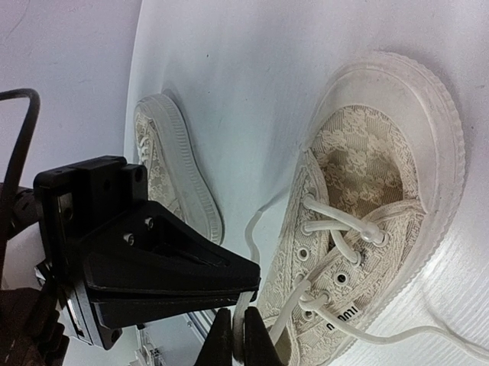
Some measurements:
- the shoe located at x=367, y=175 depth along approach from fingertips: 0.060 metres
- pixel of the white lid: no white lid visible
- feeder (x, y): no feeder in view
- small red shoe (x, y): small red shoe not found
